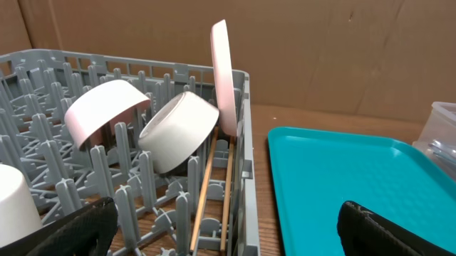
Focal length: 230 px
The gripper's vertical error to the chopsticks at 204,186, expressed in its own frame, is 13.0 cm down.
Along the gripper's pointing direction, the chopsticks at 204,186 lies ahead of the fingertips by 16.8 cm.
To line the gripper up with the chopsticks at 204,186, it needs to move 3.1 cm to the left.
